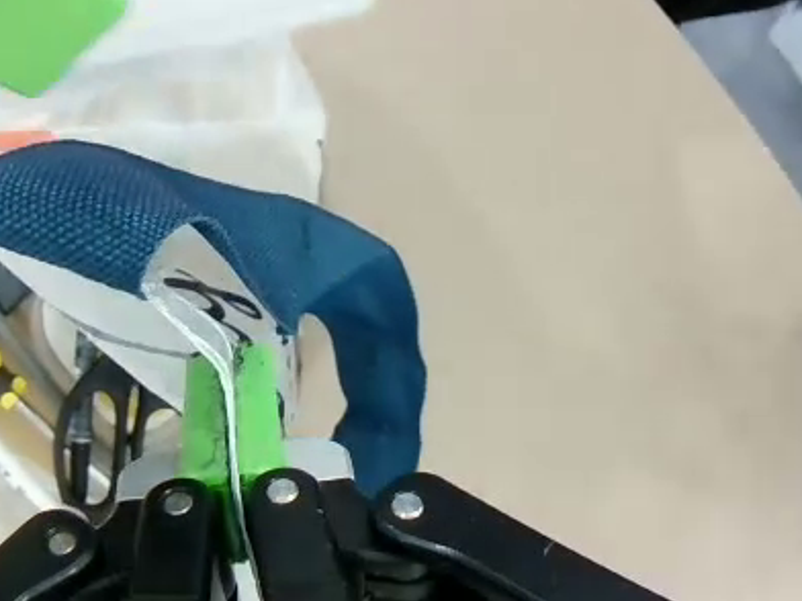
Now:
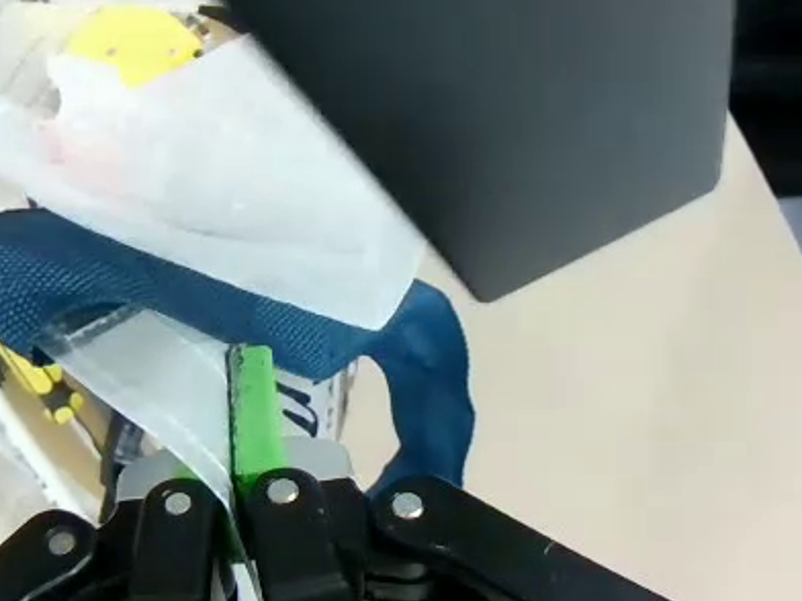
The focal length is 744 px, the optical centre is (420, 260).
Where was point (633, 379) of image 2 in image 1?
[587, 291]
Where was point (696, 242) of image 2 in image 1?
[631, 142]
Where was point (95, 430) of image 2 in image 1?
[45, 412]
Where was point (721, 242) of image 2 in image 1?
[658, 138]
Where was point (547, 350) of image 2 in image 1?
[490, 273]
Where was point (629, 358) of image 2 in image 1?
[579, 270]
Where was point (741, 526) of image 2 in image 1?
[733, 431]
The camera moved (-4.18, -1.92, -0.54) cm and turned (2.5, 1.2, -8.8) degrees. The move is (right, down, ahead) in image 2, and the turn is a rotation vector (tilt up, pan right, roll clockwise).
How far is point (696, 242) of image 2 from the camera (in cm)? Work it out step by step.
In image 1: (631, 142)
Lens distortion: too large to triangulate
Estimated depth ≈ 40.1 cm
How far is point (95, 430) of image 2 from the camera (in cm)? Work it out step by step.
In image 1: (45, 412)
Lens distortion: too large to triangulate
Estimated depth ≈ 29.1 cm
